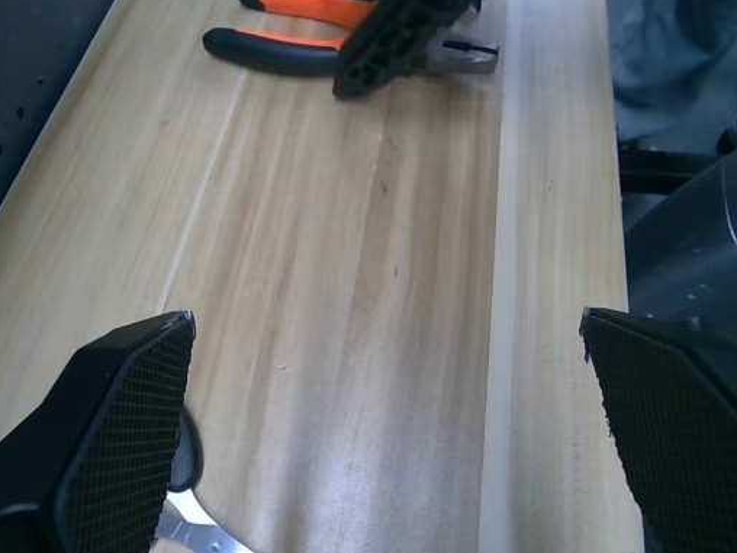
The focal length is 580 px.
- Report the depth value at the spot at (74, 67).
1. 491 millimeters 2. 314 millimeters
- 2
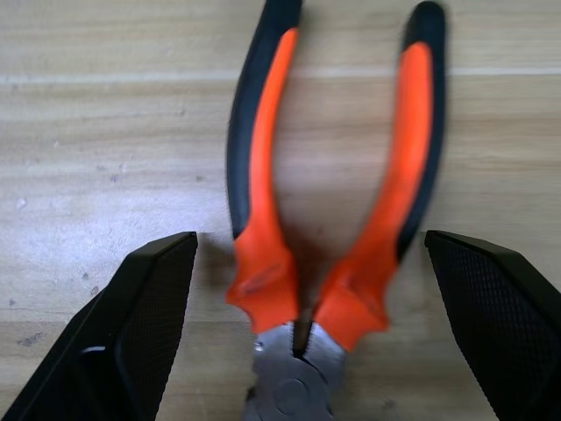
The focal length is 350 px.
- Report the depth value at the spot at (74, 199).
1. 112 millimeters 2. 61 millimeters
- 1
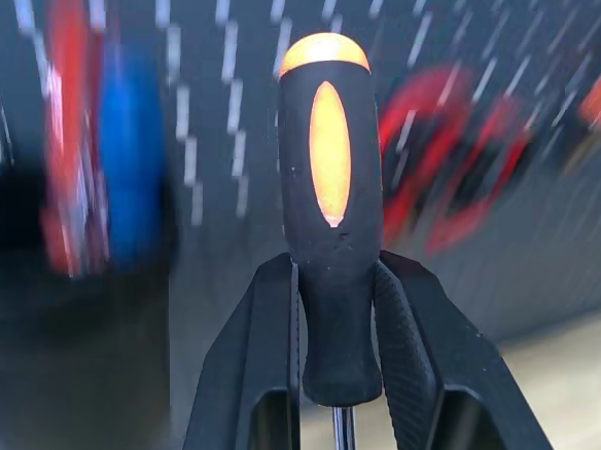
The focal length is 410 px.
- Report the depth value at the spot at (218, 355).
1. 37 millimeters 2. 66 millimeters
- 2
